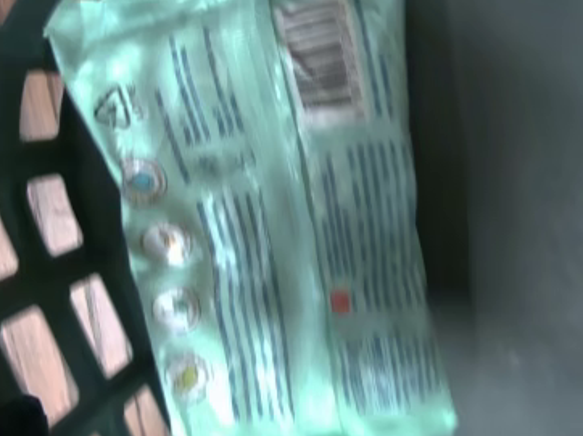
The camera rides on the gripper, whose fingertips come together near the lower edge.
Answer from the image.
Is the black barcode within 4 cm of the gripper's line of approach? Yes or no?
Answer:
No
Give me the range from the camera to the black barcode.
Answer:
11.6 cm
